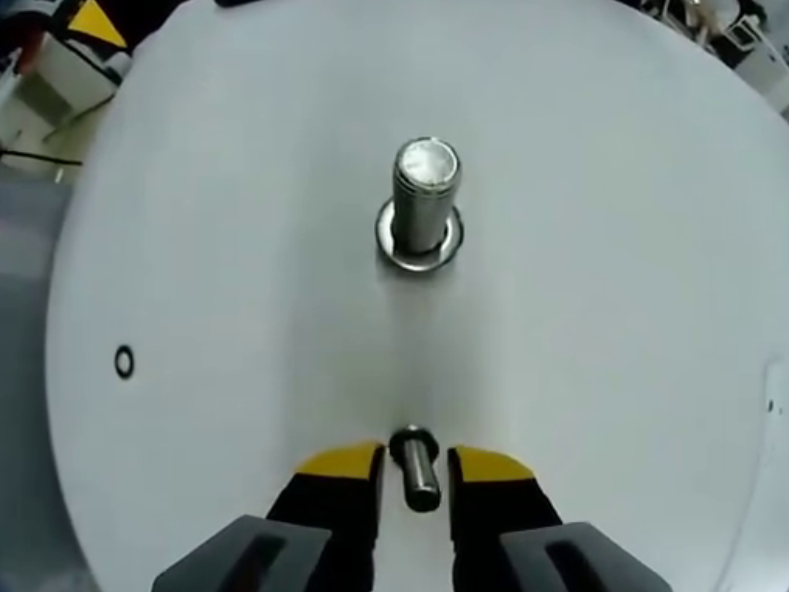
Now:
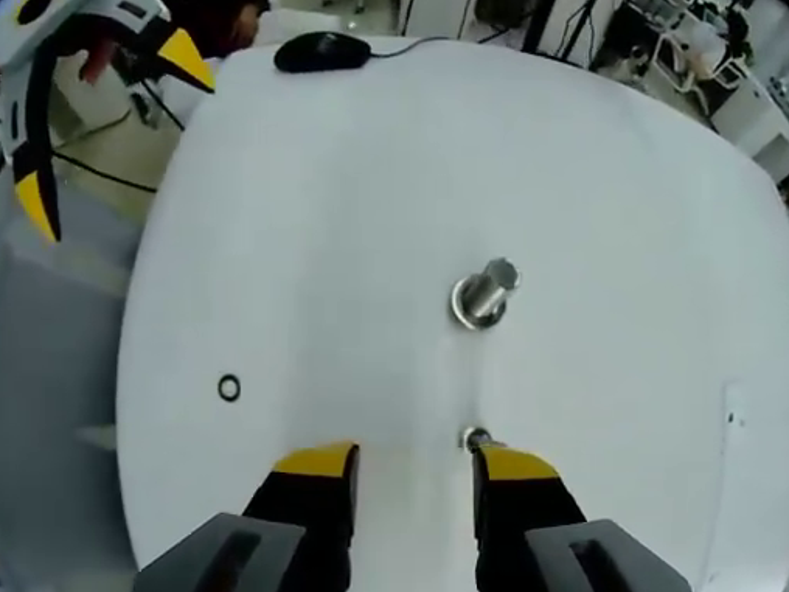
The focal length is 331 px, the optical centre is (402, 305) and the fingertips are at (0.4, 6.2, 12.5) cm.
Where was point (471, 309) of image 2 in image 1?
[410, 246]
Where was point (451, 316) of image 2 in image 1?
[381, 254]
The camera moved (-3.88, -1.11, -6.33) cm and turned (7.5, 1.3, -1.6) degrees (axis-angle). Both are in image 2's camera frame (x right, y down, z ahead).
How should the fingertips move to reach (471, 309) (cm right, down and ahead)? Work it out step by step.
Same point in image 1: (410, 246)
Lens distortion: small
Without the rotation = (410, 246) rotated by (-7.5, -1.3, 1.6) degrees = (403, 290)
Shift in x = 403 - 471 = -68 px
Pixels from centre = 403 - 402 = 1 px
Depth = (focal length · move right - pixels from centre · move ahead) / shift = (331 · (-3.88) - 1 · (-6.33)) / (-68) = (-1284.28 - (-6.33)) / (-68) = -1277.95 / (-68) = 18.8 cm
Right of the camera = (x - centre x) · depth / focal length = (471 - 402) · 18.8 / 331 = 3.9 cm
Down from the camera = (y - centre y) · depth / focal length = (309 - 305) · 18.8 / 331 = 0.2 cm
Offset = (right, down, depth) - fingertips = (3.9, 0.2, 18.8) - (0.4, 6.2, 12.5) = (3.5, -6.0, 6.3) cm
Between the fingers? no
